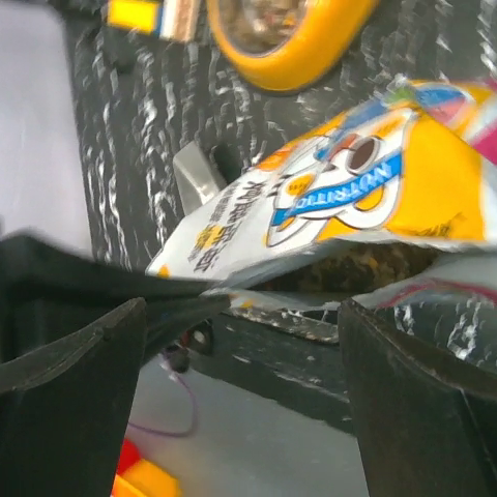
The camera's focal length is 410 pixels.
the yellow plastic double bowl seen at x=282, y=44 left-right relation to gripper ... right
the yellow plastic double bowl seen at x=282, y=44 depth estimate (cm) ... 44
